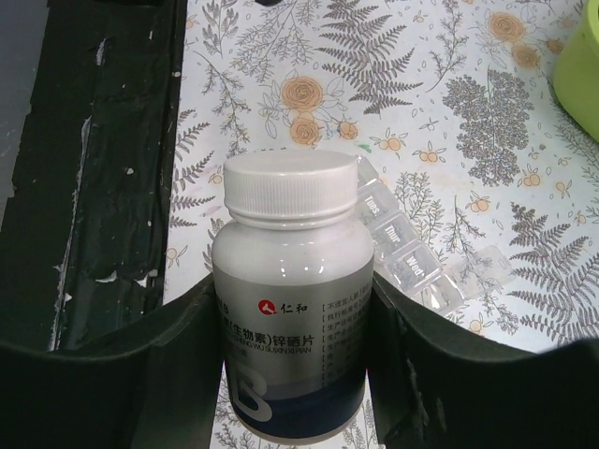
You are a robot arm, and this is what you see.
> i need the depth for the spot at 377,151
In centimeters, please. Round it.
About 33cm from the camera.
> Please determine how far apart the white screw cap at 291,191 and the white pill bottle at 290,309 are. In centimeters, please. Round it.
3cm or so.
> Estimate the distance between the camera and the white pill bottle at 290,309. In centimeters, please. Round it.
I'd say 10cm.
> Determine whether the white screw cap at 291,191 is positioned at a distance of less than 20cm from the camera.
Yes
